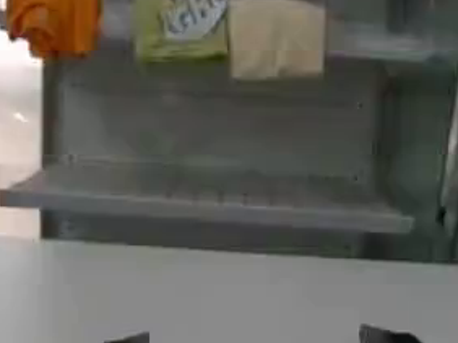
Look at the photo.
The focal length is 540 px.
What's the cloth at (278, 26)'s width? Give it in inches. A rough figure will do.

8 inches

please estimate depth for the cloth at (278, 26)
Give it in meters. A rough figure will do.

1.07 meters

